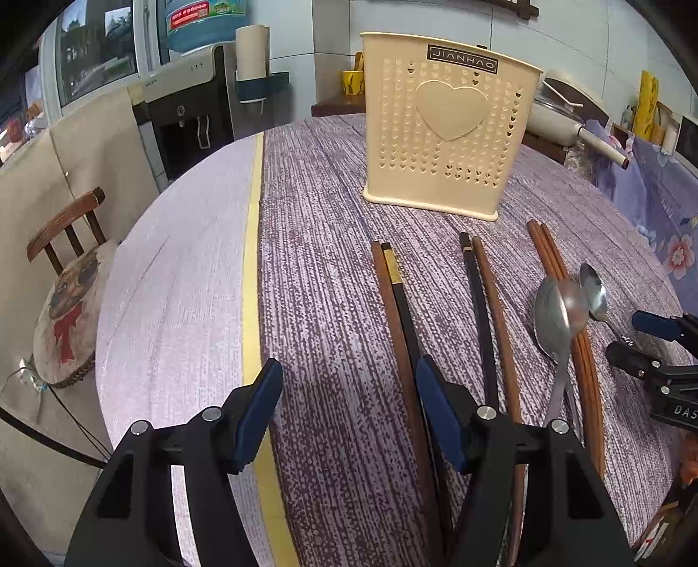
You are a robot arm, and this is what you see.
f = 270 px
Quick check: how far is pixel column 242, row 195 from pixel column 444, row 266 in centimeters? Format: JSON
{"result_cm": 21.0}
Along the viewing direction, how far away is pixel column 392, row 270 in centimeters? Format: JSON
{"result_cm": 17.4}
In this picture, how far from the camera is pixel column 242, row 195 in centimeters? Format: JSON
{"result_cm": 25.2}
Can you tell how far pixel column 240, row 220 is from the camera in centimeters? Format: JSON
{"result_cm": 22.1}
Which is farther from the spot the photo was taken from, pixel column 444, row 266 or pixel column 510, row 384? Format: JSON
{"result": "pixel column 444, row 266"}
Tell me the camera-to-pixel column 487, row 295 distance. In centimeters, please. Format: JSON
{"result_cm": 16.1}
